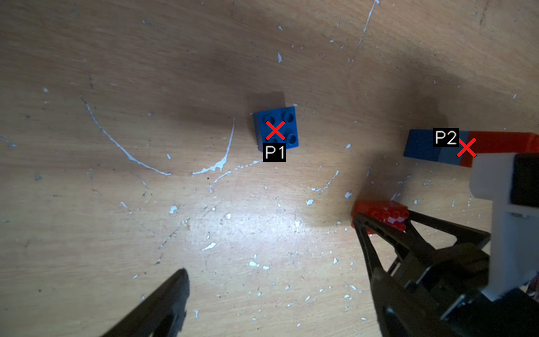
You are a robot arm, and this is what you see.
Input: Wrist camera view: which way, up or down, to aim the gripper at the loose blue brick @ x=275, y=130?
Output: Up.
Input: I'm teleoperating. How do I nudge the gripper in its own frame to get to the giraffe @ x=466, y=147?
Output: 7.1 in right; 1.0 in up; 4.1 in forward.
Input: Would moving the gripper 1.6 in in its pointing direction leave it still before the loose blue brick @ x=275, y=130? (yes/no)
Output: Yes.
